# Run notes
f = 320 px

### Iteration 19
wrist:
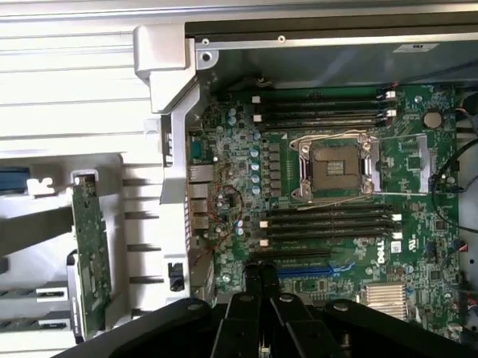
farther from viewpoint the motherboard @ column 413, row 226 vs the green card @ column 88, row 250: the motherboard
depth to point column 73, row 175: 0.328 metres
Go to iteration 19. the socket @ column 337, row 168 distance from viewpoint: 0.359 metres
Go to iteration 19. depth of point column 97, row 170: 0.336 metres

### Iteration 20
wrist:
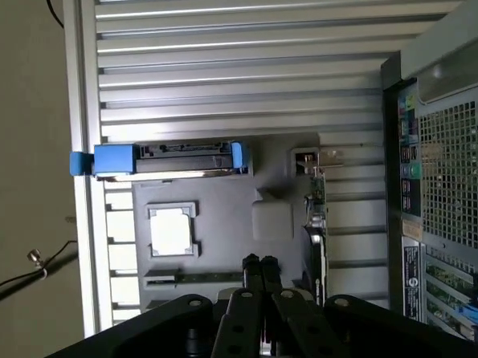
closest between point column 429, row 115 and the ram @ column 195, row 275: point column 429, row 115
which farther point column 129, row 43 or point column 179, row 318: point column 129, row 43
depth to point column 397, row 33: 0.357 metres

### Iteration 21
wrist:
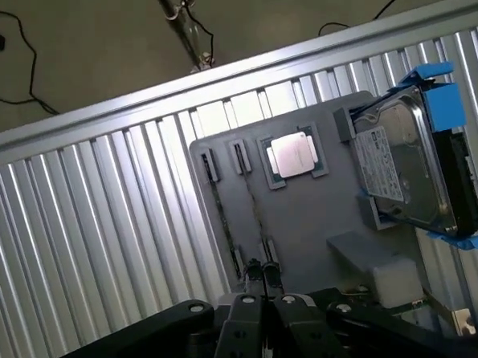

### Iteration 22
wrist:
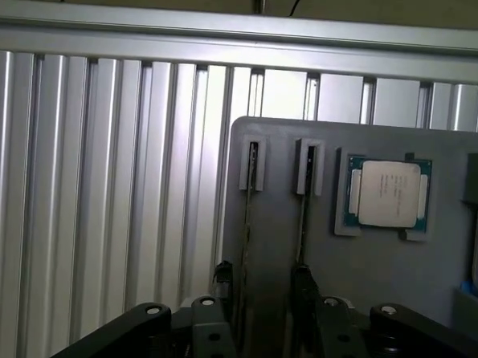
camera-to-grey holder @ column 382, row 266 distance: 0.215 metres
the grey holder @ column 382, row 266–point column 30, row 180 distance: 0.260 metres

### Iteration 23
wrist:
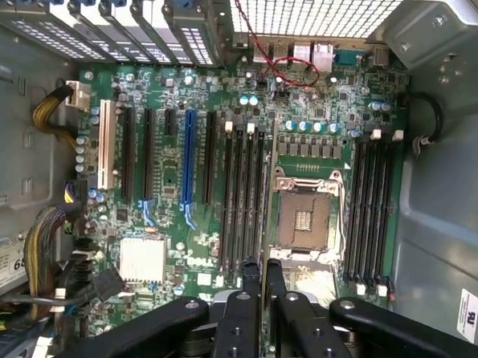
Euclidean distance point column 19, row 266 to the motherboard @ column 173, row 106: 0.194 metres
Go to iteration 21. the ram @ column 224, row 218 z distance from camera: 0.344 metres

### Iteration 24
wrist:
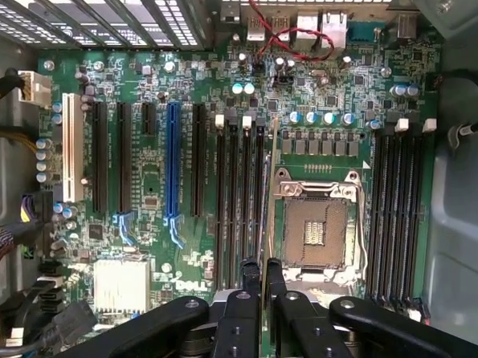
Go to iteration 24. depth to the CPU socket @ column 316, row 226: 0.255 metres
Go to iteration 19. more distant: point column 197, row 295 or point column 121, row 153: point column 121, row 153
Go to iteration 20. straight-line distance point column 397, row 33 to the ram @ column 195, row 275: 0.356 metres
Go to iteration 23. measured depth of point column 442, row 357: 0.076 metres
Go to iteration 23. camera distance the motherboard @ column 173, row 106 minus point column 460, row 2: 0.143 metres
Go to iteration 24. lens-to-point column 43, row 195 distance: 0.250 metres
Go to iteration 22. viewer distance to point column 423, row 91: 0.225 metres
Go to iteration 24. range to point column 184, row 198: 0.259 metres
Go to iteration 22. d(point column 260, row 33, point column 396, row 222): 0.157 metres
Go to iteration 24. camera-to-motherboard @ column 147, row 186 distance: 0.260 metres
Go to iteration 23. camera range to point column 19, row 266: 0.259 metres
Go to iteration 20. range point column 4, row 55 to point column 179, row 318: 1.569 metres
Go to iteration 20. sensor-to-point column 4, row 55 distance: 1.245 metres
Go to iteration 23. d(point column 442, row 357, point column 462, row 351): 0.005 metres
